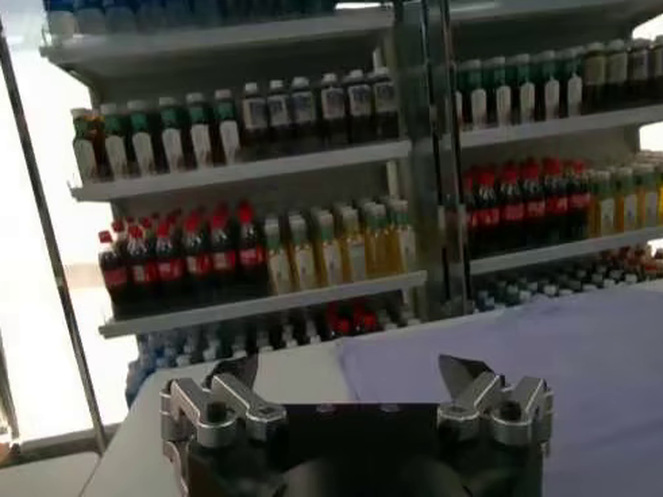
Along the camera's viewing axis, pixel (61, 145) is 1.523 metres out.
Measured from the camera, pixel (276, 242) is 1.197 metres away.
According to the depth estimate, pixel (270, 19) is 1.157 metres from the camera.
